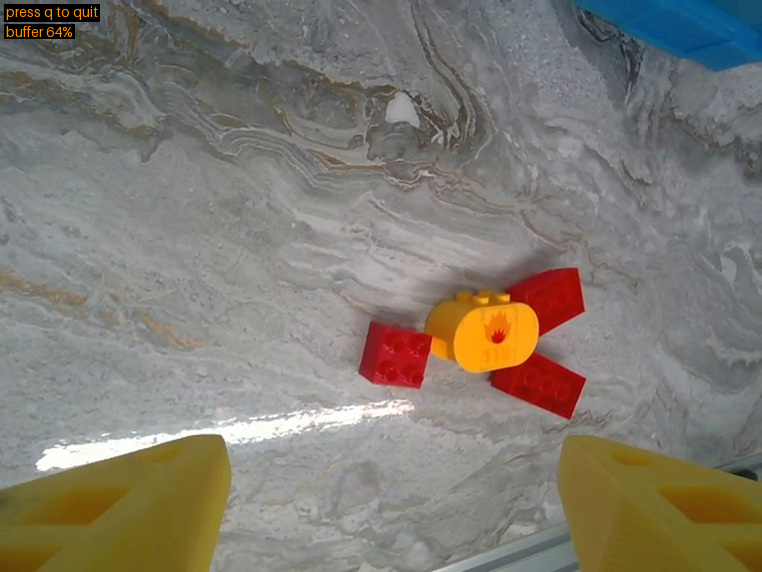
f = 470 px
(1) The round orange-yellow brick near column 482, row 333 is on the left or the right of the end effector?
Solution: right
